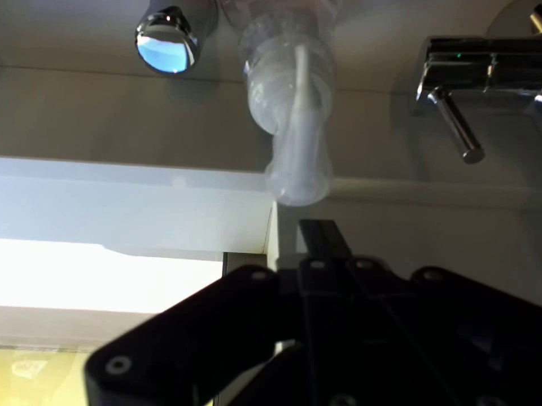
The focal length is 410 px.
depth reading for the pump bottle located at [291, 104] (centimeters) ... 18.3
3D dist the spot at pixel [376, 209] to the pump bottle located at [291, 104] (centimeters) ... 14.0
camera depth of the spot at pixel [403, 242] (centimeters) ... 28.3
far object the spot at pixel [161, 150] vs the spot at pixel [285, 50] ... spot at pixel [161, 150]
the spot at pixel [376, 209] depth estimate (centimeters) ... 29.8
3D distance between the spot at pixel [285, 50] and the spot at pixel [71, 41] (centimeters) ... 19.4
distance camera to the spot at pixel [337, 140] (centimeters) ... 30.7
